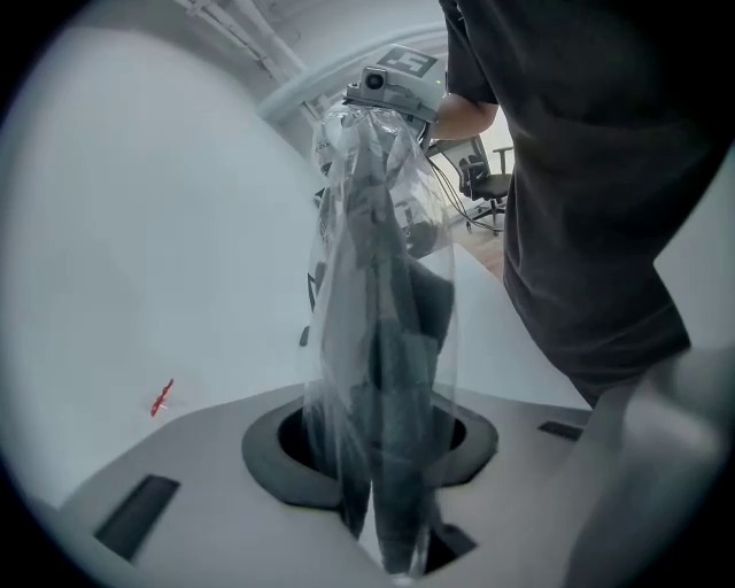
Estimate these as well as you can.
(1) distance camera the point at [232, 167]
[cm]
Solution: It's 50.6cm away.
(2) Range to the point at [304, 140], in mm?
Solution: It's roughly 1438mm from the lens.
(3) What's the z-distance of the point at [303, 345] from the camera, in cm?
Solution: Its depth is about 54.0cm.
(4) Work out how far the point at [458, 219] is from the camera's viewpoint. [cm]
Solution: 213.8cm, roughly.
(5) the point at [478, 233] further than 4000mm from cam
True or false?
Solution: false
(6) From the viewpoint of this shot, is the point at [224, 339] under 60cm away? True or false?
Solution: true
